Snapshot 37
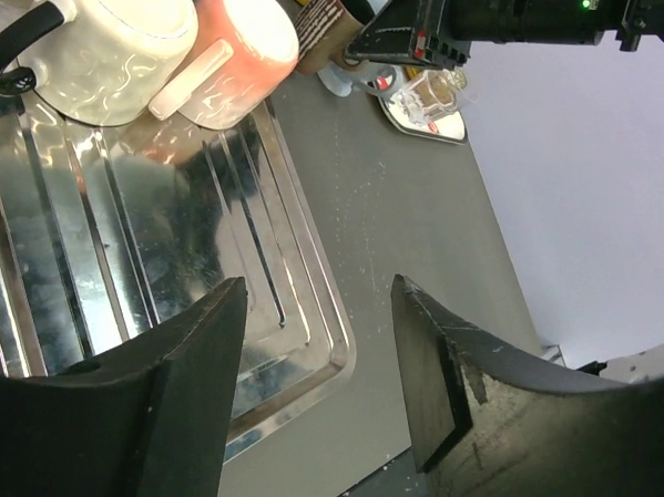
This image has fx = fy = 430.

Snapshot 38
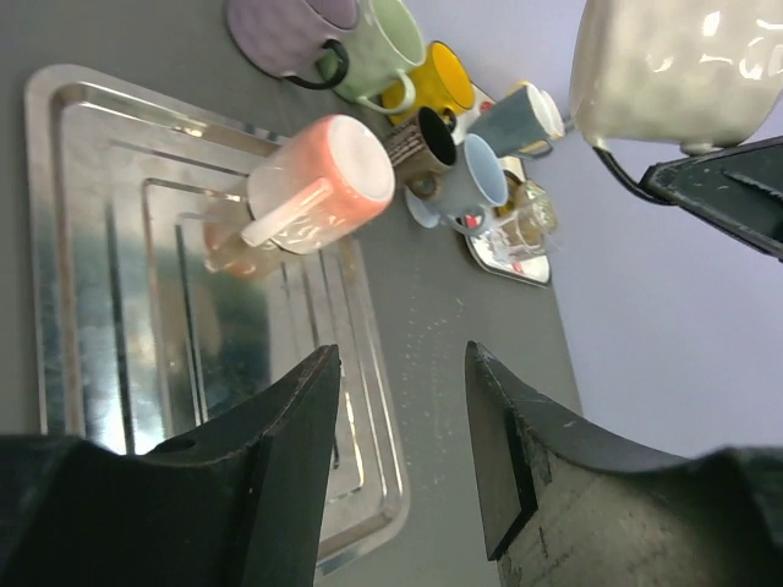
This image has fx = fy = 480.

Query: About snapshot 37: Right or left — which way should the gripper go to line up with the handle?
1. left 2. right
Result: 1
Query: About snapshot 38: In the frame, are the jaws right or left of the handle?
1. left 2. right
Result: 2
